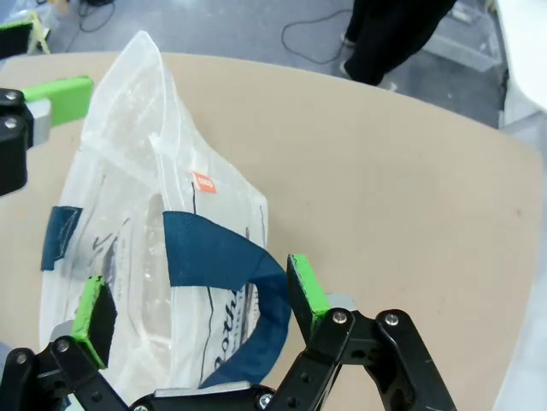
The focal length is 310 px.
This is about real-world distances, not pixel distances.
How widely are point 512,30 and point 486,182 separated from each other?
408mm

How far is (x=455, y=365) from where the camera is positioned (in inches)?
16.06

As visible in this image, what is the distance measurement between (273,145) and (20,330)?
0.66 metres

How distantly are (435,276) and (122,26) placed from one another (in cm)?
207.0

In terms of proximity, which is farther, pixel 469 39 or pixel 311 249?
pixel 469 39

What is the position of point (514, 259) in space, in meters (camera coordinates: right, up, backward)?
(0.413, -0.083, -0.416)

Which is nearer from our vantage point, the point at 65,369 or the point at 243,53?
the point at 65,369

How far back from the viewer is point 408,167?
450 mm

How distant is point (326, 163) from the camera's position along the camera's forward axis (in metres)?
0.46

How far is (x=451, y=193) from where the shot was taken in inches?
17.29

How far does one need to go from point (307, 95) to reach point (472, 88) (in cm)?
145.1

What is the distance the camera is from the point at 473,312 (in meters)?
0.41

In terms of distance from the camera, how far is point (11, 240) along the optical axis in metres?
0.50

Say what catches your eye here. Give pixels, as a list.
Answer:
- blue strap [214,258]

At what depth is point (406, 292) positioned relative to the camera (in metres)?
0.43

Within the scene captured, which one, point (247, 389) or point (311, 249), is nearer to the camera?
point (247, 389)

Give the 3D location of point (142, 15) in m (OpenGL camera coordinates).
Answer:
(-0.818, 1.217, -1.539)

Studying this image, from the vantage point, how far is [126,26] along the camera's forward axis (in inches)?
60.51
